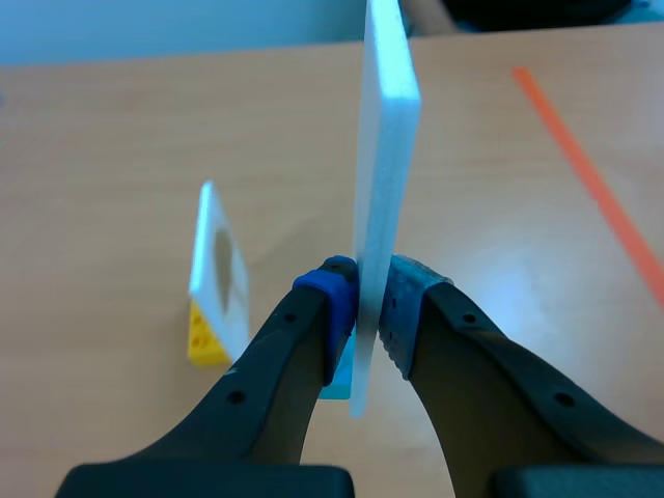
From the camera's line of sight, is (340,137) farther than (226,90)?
No

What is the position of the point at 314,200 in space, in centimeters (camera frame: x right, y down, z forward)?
(-1.9, -5.1, 37.0)

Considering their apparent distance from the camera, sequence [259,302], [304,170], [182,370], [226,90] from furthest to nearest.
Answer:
[226,90]
[304,170]
[259,302]
[182,370]

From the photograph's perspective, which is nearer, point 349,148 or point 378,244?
point 378,244

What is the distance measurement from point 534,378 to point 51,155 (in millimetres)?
503

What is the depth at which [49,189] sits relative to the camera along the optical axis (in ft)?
1.29

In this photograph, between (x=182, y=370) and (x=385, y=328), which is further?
(x=182, y=370)

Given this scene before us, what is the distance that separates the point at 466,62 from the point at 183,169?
13.99 inches

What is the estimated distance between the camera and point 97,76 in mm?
508

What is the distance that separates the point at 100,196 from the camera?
385 millimetres

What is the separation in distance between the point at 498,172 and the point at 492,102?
4.42 inches

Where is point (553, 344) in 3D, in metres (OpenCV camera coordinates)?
(0.152, 0.062, 0.283)

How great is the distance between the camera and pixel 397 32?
0.244ft

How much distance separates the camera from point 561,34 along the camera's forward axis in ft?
1.72

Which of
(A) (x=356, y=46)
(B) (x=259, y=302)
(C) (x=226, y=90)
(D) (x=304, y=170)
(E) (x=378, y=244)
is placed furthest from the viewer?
(A) (x=356, y=46)

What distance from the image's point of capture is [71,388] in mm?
280

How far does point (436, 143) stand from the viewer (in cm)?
40.9

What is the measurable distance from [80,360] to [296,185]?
0.22m

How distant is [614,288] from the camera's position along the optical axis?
1.010 feet

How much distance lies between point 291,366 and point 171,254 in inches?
11.67

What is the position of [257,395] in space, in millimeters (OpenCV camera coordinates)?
(-12, 22, 65)

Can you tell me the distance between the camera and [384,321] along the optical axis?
0.11 meters

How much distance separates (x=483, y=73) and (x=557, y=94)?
8.6 centimetres
